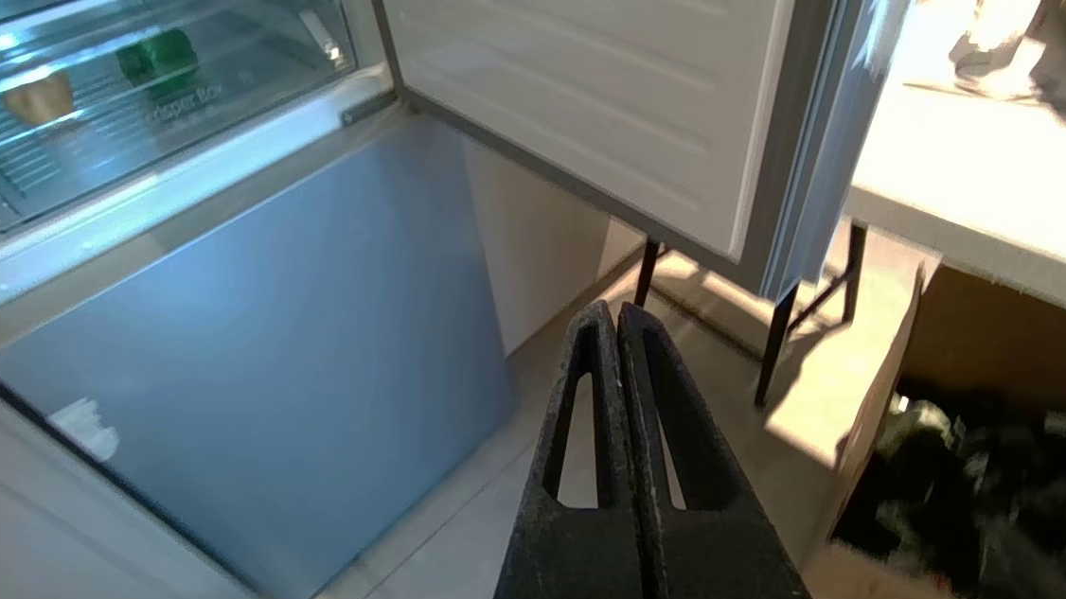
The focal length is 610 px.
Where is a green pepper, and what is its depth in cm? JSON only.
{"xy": [159, 58], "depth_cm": 64.4}
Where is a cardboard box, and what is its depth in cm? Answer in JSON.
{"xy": [988, 339], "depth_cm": 113.3}
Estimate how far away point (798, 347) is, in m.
1.503
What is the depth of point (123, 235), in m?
0.681
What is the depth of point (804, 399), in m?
1.403
